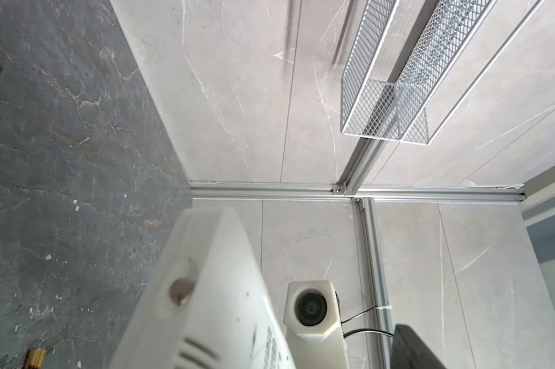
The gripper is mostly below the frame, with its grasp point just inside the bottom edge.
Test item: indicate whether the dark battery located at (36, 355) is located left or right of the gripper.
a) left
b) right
a) left
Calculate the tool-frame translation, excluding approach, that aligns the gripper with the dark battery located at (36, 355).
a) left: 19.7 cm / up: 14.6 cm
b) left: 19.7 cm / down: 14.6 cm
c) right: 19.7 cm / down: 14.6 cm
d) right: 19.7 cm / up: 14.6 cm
b) left: 19.7 cm / down: 14.6 cm
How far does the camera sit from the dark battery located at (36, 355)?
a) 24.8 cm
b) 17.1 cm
a) 24.8 cm
